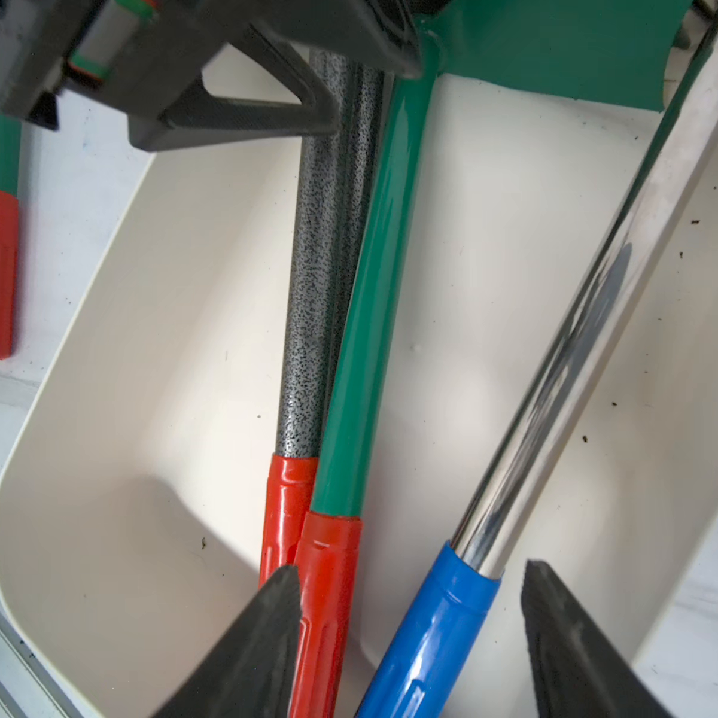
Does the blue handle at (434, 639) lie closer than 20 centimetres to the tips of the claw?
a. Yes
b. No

a. Yes

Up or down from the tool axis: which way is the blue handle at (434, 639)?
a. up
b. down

b. down

